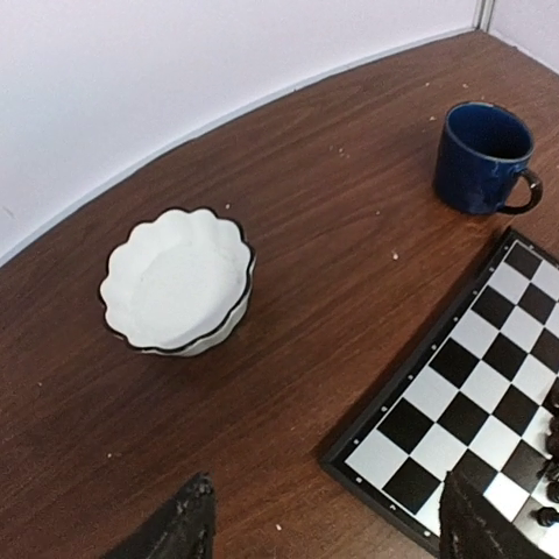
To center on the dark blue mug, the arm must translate right.
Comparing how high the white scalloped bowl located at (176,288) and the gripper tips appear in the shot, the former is higher.
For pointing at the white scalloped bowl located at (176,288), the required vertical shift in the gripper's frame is down.
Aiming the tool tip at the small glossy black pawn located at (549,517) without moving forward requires 164 millimetres right and 159 millimetres down.
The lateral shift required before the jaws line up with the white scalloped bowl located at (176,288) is 139 millimetres left.
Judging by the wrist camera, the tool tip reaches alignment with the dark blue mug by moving up.
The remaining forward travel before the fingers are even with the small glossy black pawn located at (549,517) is 75 millimetres.
